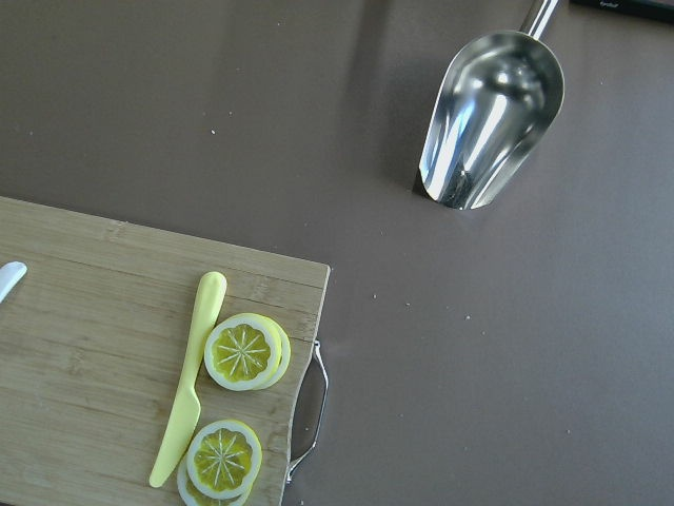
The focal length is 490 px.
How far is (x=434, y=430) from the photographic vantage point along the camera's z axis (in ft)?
1.324

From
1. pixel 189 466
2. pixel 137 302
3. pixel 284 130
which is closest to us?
pixel 189 466

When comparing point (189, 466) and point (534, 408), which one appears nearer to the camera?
point (189, 466)

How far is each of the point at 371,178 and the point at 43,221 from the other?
0.284 metres

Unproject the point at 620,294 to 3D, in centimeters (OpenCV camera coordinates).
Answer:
(24.2, 3.7, 41.8)

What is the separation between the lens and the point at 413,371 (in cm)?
41.0

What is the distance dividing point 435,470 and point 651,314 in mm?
226

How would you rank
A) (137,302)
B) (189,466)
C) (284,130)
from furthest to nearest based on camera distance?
1. (284,130)
2. (137,302)
3. (189,466)

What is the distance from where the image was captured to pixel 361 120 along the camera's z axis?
44.2 cm

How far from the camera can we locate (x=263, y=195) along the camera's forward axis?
433 millimetres

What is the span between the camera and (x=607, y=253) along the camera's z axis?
423mm

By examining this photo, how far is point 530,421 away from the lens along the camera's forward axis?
1.325ft

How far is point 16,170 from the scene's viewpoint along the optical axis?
1.438ft

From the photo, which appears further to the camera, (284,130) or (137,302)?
(284,130)

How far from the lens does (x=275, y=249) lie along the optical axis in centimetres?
42.6

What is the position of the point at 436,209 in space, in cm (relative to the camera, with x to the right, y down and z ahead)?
(8.7, -3.7, 42.9)

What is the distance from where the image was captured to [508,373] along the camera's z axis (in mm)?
409

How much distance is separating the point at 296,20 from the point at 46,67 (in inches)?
9.32

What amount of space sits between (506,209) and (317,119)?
0.186m

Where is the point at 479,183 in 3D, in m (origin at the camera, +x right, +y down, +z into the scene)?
(0.120, -0.057, 0.414)

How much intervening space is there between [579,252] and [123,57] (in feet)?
1.472

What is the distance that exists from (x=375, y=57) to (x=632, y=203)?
0.264 m

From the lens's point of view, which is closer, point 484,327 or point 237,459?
point 237,459
